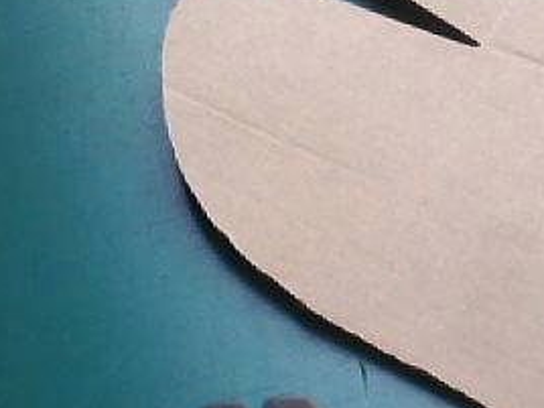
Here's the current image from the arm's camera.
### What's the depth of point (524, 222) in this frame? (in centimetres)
28.7 cm

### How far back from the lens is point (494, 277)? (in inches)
11.0 in

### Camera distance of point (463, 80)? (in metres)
0.319 m

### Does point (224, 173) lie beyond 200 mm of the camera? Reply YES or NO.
YES

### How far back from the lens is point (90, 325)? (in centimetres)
28.2 cm

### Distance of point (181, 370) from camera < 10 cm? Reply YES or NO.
NO

